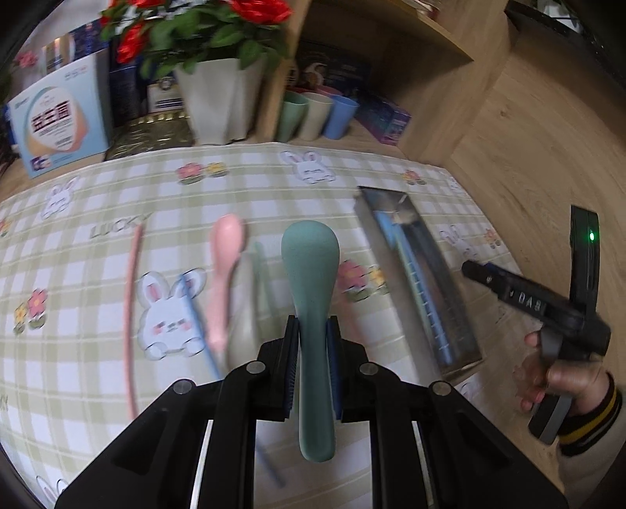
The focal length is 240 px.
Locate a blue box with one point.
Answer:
(59, 121)

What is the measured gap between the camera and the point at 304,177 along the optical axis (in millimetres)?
379

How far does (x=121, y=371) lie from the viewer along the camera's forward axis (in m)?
0.15

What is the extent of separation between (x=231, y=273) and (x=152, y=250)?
0.351 ft

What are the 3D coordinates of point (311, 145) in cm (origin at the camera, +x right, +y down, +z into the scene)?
(0.0, -25.9, 50.0)

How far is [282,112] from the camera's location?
0.40 m

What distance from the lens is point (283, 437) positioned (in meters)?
0.17

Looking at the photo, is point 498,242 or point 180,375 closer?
point 180,375

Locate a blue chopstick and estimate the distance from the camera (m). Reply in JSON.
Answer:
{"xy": [200, 325], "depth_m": 0.205}

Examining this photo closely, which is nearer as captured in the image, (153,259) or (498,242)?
(153,259)

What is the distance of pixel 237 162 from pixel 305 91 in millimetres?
316

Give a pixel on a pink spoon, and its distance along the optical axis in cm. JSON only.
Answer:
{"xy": [225, 266], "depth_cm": 23.5}

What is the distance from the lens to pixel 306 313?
0.411 feet

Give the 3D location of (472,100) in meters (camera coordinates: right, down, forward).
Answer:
(0.426, -0.422, 0.422)

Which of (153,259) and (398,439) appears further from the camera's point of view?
(153,259)

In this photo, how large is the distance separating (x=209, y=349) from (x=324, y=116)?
1.626ft

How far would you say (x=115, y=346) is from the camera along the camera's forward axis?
16.4cm

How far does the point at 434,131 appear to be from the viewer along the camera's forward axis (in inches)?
19.94

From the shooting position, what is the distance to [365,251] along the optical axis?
31.8 centimetres

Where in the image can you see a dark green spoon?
(311, 274)

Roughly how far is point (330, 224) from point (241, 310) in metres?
0.18
